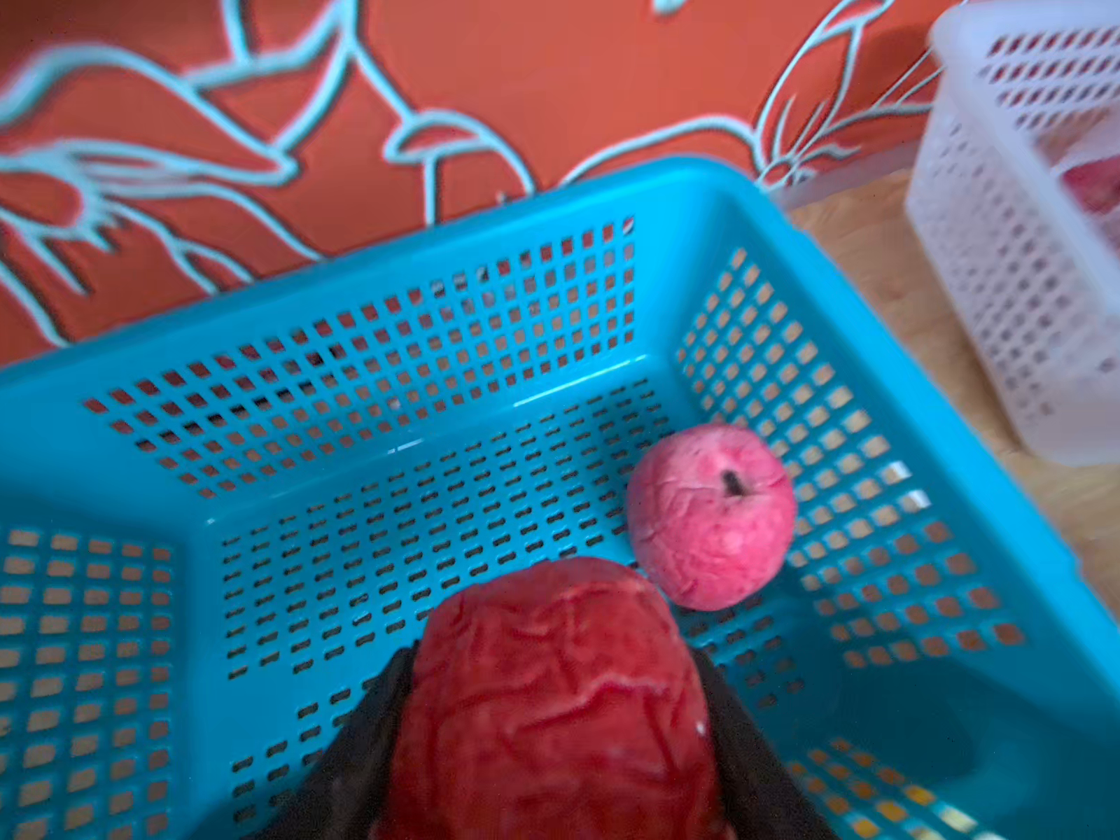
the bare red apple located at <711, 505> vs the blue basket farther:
the blue basket
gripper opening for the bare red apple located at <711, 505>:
6.7 cm
